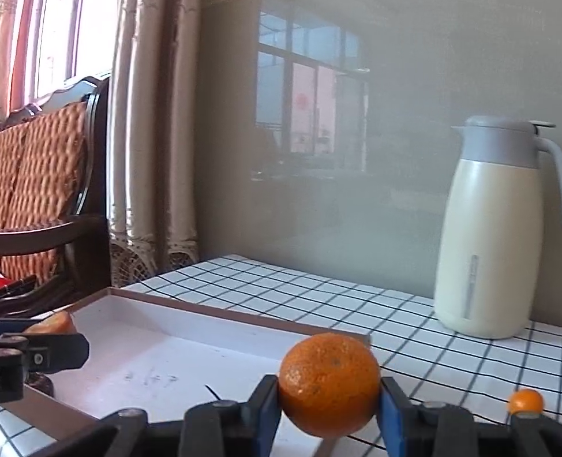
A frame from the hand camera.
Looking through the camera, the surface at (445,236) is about 51.6 cm away.
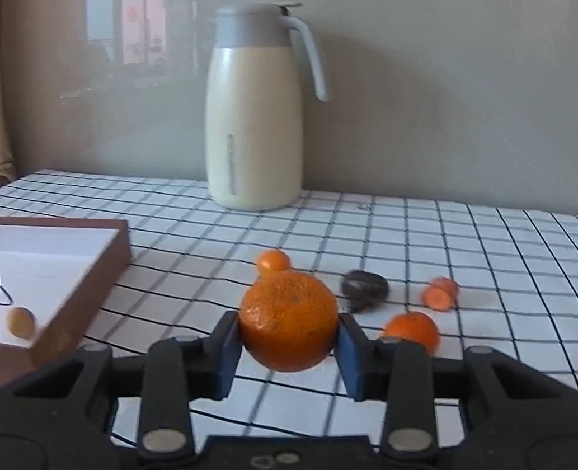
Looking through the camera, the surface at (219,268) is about 42.2 cm away.
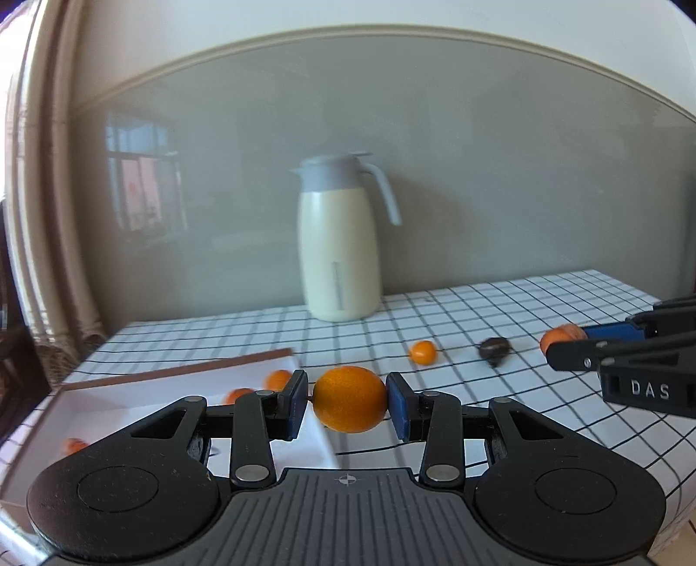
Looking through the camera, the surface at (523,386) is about 32.3 cm away.
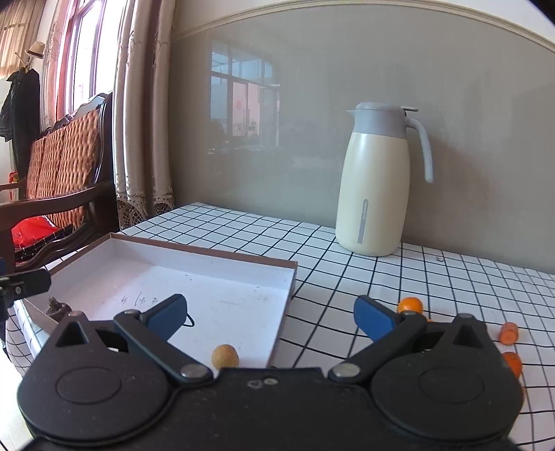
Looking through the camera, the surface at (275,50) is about 51.4 cm away.
